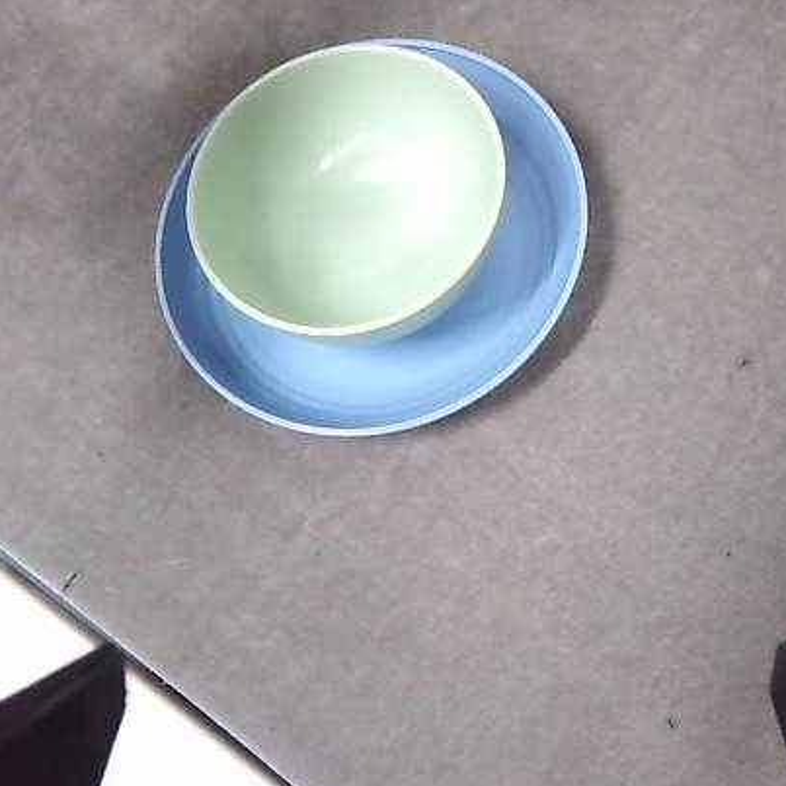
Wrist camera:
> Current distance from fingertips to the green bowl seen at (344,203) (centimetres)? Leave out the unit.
35.7
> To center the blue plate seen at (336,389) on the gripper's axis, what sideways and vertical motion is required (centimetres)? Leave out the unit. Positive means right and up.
(-5.4, -4.8)
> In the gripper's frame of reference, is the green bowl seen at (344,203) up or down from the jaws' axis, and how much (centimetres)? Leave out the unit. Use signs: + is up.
3.2
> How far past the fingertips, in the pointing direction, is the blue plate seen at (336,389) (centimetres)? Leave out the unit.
29.9
